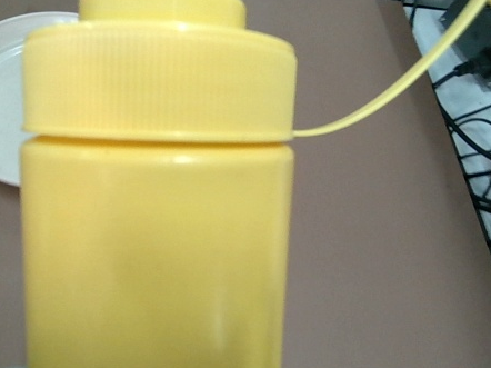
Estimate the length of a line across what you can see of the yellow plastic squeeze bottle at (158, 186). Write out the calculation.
Real span ≈ 5.2 cm
Edge pixels: (22, 183), (290, 189)
Span in the image = √((290 − 22)² + (189 − 183)²) = 268 px
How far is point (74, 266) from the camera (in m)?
0.076
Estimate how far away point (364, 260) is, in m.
0.381
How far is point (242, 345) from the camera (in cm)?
8.1
